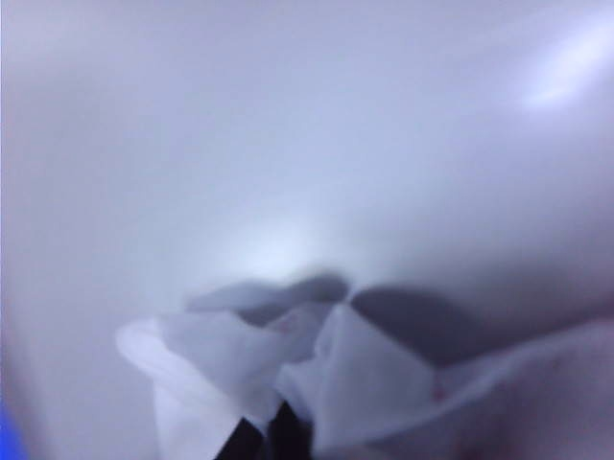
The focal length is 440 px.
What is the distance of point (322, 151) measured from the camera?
0.334 feet

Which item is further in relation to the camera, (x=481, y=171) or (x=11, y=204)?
(x=11, y=204)

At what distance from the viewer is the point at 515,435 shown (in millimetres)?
100

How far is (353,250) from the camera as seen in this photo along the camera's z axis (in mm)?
104

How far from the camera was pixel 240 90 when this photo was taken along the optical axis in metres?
0.105

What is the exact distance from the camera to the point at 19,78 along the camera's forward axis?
133mm

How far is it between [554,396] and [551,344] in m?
0.012

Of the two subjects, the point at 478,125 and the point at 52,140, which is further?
the point at 52,140

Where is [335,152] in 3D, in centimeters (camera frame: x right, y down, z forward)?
(0.5, -1.8, 10.1)

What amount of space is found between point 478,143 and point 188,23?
0.238 feet

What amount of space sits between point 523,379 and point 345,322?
0.041 metres

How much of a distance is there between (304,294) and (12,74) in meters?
0.113

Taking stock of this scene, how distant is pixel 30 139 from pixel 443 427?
143mm

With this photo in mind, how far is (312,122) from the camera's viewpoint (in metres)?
0.101

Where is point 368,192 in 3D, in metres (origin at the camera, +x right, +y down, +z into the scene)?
(0.013, -0.008, 0.100)

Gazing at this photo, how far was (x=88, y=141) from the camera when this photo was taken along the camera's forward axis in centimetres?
12.6

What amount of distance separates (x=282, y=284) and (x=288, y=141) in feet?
0.118

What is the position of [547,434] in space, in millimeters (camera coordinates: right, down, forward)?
(53, 46, 98)

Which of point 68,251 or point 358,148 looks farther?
point 68,251

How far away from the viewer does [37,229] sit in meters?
0.142

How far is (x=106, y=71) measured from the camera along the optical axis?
0.118 metres
